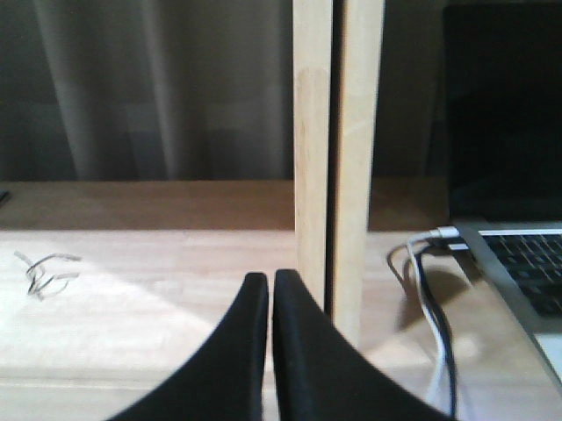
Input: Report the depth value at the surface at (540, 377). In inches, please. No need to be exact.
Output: about 11 in
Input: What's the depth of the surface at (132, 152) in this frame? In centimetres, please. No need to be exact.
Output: about 65 cm
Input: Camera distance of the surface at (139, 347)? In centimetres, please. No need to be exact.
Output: about 31 cm
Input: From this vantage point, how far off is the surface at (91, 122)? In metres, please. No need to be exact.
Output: about 0.63 m
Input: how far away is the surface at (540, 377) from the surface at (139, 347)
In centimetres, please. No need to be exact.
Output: about 27 cm
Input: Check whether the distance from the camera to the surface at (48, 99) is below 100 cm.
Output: yes
